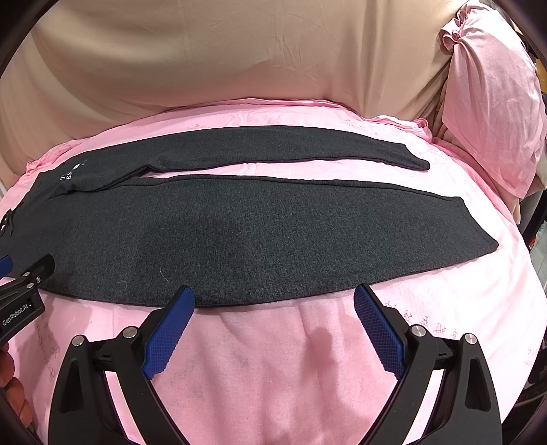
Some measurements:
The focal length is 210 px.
**Question:** Estimate the camera's range to point (402, 291). In cm, please.
**Answer:** 14.9 cm

**Question:** What depth does the camera see point (206, 393) at, in cm?
**Answer:** 9.7 cm

**Question:** How far from the camera would you say point (395, 326) is, in cm?
**Answer:** 7.1 cm

**Question:** Please report the distance between the lens and point (275, 344). In cm, please.
**Answer:** 12.4 cm

**Question:** Give me the depth of point (193, 178). In cm, please.
**Answer:** 24.8 cm

**Question:** How far is point (383, 308) from where the picture was taken, in cm?
**Answer:** 8.4 cm

**Question:** What depth would a depth sensor at the camera report for point (312, 145), in cm?
**Answer:** 31.7 cm

